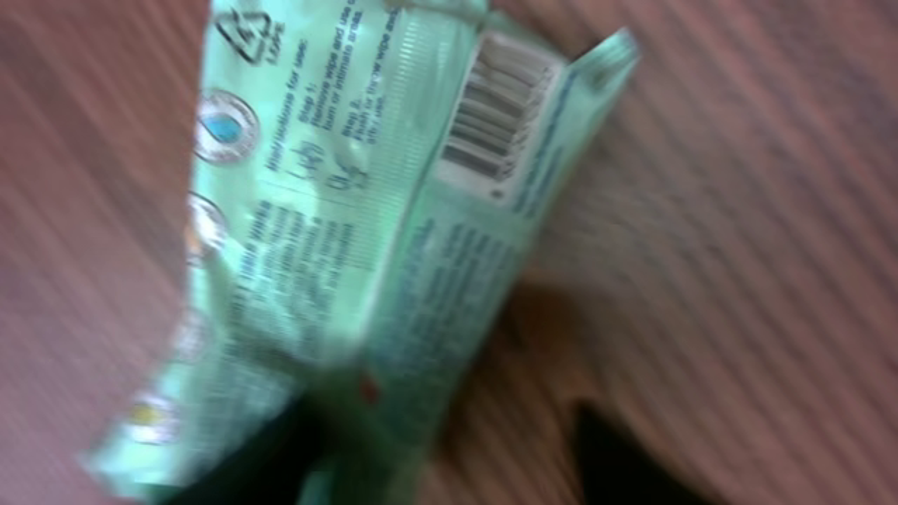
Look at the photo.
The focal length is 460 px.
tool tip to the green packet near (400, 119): 61 mm
